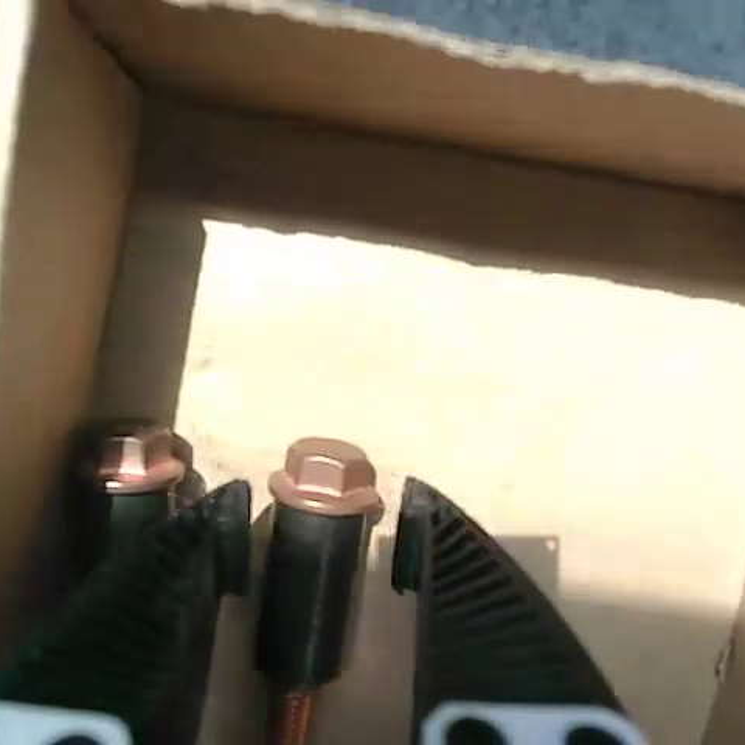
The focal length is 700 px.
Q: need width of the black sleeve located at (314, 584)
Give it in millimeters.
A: About 15 mm.
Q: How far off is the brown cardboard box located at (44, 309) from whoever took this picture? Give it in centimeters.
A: About 10.3 cm.
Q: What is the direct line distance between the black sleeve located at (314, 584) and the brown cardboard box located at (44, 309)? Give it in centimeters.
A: About 6.1 cm.
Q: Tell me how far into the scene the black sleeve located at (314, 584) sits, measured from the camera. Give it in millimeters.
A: About 117 mm.
